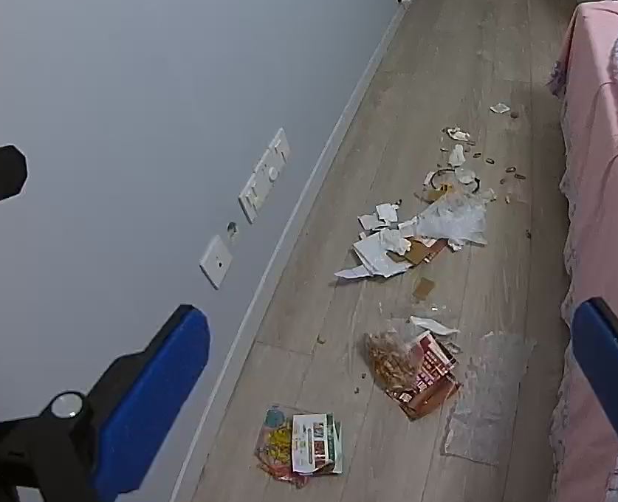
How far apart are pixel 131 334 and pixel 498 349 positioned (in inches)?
31.45

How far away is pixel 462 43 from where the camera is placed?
1845 millimetres

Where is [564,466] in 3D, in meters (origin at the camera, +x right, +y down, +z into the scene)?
(0.459, 0.436, 0.695)

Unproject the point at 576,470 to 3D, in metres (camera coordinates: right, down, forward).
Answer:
(0.431, 0.401, 0.611)

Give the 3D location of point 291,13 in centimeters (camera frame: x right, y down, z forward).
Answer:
(-6.5, -61.6, 107.1)

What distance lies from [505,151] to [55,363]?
1.390 meters

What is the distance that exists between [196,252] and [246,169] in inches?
9.67

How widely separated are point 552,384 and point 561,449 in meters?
0.186

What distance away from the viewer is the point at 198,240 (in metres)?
0.910

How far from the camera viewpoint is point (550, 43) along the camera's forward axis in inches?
67.95

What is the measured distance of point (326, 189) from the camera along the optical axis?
4.752 ft

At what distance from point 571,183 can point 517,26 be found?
1.295 meters

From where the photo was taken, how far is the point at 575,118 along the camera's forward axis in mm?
1062

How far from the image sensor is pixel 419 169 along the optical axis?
140.9 centimetres

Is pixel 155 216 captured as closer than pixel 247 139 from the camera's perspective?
Yes

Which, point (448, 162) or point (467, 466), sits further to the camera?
point (448, 162)

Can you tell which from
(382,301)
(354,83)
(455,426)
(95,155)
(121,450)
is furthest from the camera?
(354,83)

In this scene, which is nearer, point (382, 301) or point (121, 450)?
point (121, 450)

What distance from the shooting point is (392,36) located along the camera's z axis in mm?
1994

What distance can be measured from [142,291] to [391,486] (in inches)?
25.14

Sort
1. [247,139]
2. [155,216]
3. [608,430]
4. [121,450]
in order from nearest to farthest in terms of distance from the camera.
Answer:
[121,450]
[608,430]
[155,216]
[247,139]

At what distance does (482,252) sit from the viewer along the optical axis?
1.165 meters

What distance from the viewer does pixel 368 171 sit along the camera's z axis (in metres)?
1.454
